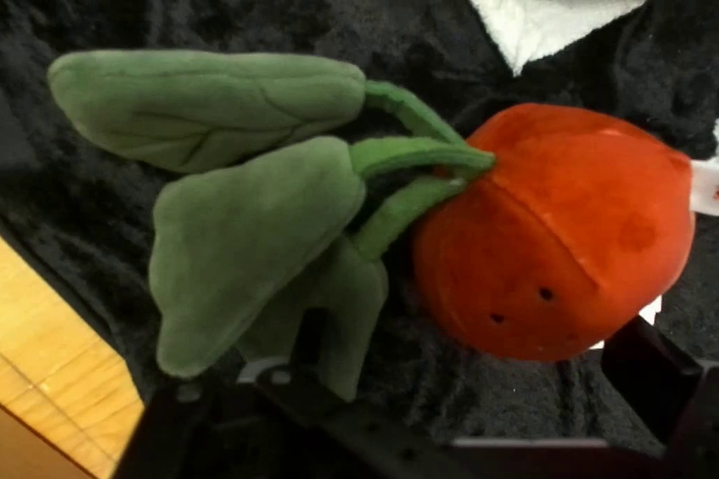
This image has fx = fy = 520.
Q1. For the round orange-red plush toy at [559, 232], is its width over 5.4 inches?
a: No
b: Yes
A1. a

